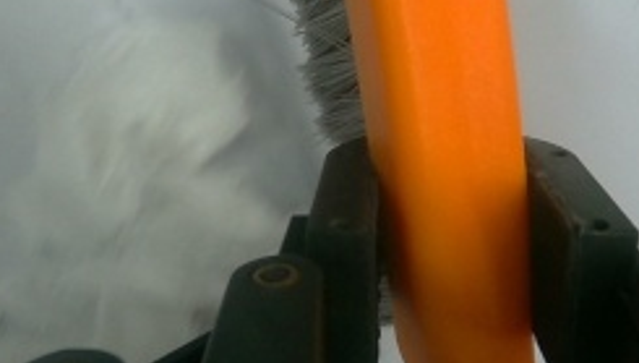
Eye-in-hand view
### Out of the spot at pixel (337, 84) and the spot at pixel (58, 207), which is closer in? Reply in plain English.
It's the spot at pixel (337, 84).

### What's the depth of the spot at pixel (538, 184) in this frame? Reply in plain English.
The spot at pixel (538, 184) sits about 3.2 in away.

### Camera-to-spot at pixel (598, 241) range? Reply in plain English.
2.7 in.

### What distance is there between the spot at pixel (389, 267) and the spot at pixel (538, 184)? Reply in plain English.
Somewhere around 1.1 in.

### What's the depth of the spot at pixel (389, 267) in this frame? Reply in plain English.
3.7 in.

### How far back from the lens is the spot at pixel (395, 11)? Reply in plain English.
Depth: 3.1 in.

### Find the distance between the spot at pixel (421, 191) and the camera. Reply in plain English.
Its depth is about 3.3 in.

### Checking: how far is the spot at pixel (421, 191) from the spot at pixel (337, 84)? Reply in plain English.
Close to 2.0 in.

